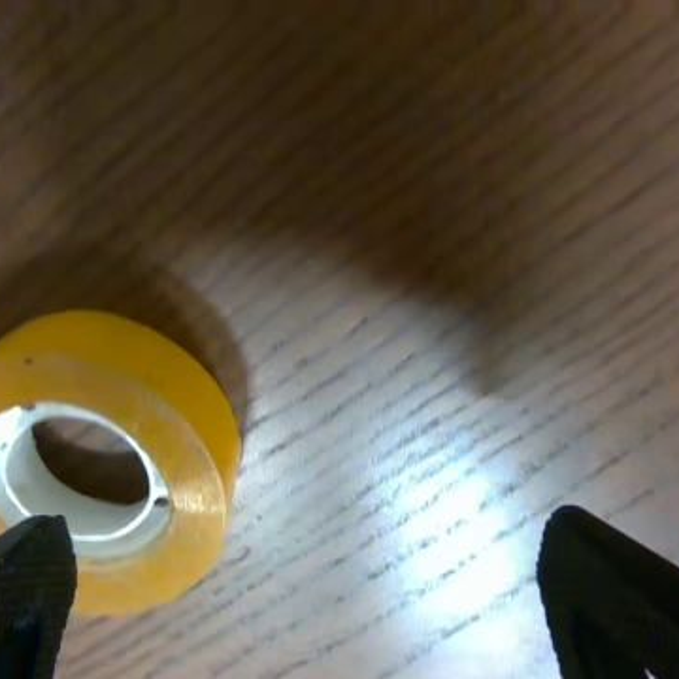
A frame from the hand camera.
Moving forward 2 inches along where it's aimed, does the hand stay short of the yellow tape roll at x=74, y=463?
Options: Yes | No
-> No
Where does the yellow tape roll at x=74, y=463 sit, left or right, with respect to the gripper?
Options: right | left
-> left
